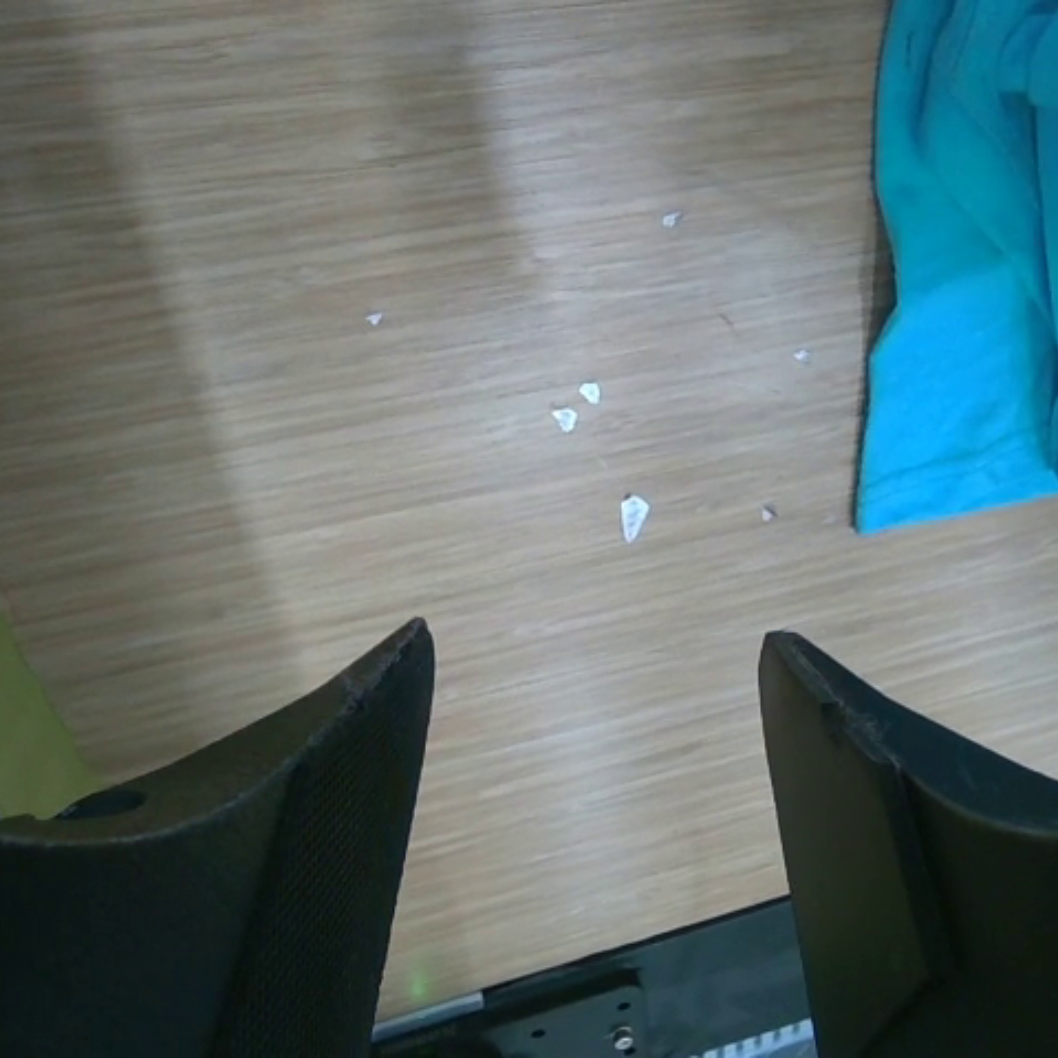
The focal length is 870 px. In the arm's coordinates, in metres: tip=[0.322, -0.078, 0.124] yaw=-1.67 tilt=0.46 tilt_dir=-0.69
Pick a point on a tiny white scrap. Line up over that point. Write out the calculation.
Tiny white scrap: at (635, 508)
Going straight down, the gripper lands at: (498, 412)
Offset right in the image ≈ 0.042 m
Offset up in the image ≈ -0.037 m
Image right, in the arm's axes = (cos(yaw), sin(yaw)) = (cos(-1.67), sin(-1.67)) = (-0.099, -0.995)
Image up, in the arm's axes = (-sin(yaw), cos(yaw)) = (0.995, -0.099)
Move = offset right · image right + offset up · image up = 0.042 · (-0.099, -0.995) + (-0.037) · (0.995, -0.099) = (-0.041, -0.038) m
Goal = tip + move = (0.322, -0.078) + (-0.041, -0.038) = (0.281, -0.116) m
Length of the move = √((-0.041)² + (-0.038)²) = 0.056 m
Lined up to begin with (within 0.02 m)? 0.056 ≥ 0.02, so no
